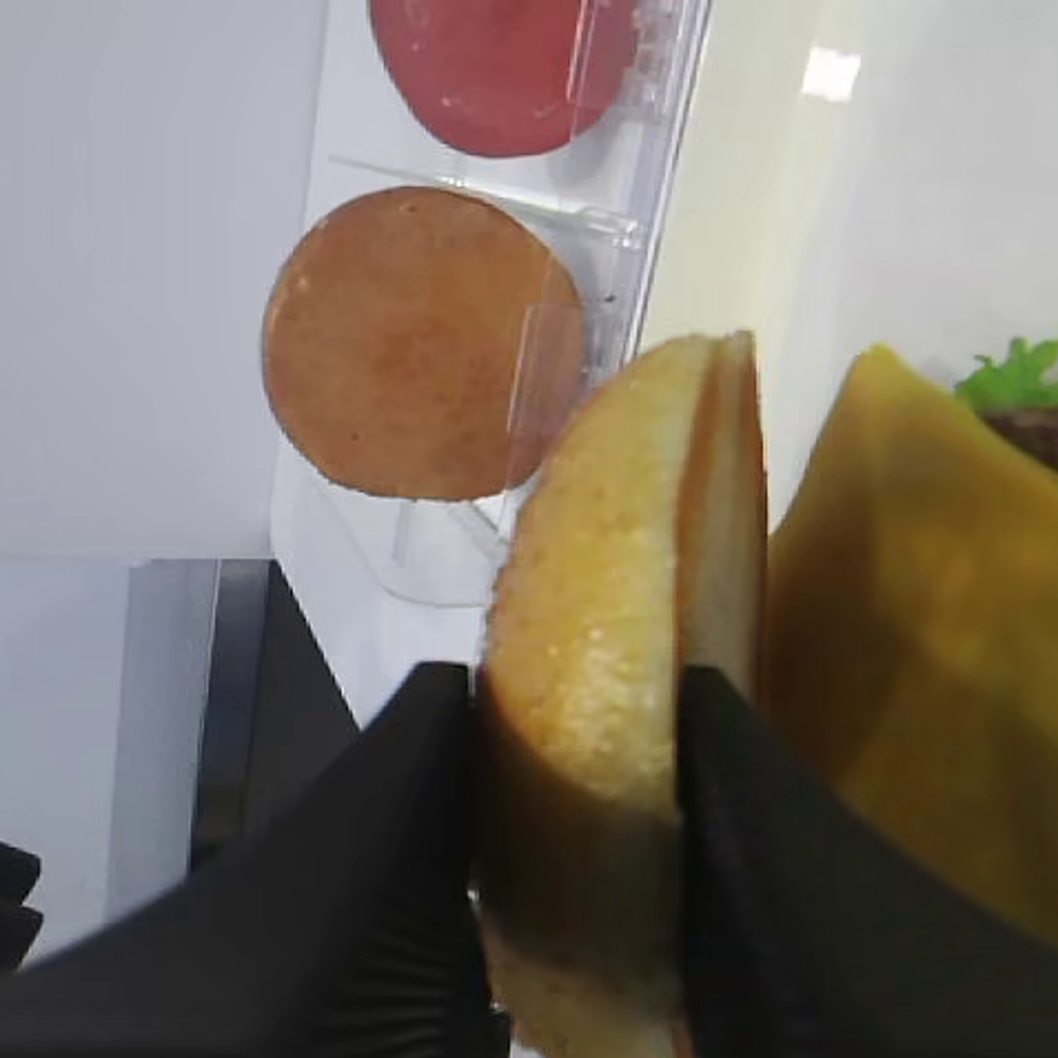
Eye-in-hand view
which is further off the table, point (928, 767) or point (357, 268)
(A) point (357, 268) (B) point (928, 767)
(A)
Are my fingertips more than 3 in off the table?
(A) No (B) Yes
(B)
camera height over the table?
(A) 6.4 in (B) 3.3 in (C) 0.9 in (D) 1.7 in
(A)
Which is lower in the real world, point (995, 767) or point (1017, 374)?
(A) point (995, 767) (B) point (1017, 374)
(B)
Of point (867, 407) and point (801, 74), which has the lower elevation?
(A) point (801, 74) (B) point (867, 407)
(A)
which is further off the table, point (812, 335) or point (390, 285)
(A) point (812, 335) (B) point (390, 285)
(B)
